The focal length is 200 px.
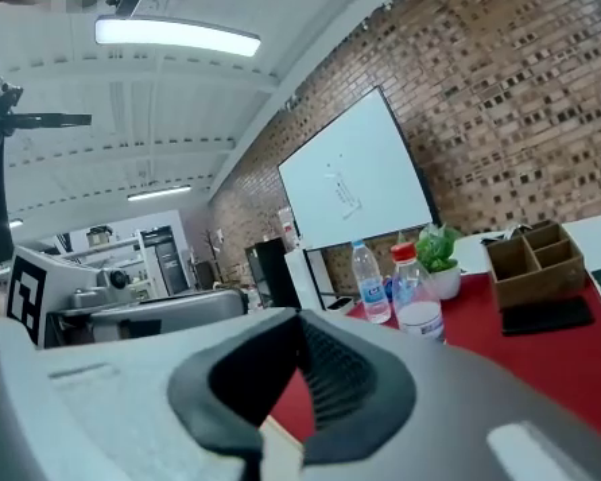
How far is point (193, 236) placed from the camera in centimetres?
506.9

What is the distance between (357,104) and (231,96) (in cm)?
192.6

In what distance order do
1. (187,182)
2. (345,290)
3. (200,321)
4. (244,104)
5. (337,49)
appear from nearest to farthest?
(200,321) < (337,49) < (345,290) < (244,104) < (187,182)

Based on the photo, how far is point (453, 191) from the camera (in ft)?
3.744

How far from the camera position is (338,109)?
157.0 centimetres

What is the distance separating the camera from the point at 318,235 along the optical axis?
1.787 m

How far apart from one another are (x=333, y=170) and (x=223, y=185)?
321.9cm

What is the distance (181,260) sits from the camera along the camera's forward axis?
5120mm

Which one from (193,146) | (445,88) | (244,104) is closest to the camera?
(445,88)

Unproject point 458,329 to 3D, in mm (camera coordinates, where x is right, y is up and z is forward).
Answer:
(325, -195, 353)

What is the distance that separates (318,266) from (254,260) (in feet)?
3.203

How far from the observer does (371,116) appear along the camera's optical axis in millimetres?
1106

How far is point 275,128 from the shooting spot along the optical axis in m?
2.279

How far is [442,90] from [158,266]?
622.8cm

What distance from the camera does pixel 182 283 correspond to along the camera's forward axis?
5257 mm

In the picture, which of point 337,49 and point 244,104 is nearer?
point 337,49

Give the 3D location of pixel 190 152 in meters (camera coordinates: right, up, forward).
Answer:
(-1.795, 1.377, 2.851)

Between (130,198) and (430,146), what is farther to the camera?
(130,198)

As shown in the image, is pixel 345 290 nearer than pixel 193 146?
Yes

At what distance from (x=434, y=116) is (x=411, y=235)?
2.893ft

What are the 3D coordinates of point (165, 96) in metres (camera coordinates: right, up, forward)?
(-1.604, 1.630, 1.739)

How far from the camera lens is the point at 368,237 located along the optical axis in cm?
141.6

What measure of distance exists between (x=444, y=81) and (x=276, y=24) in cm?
162.7
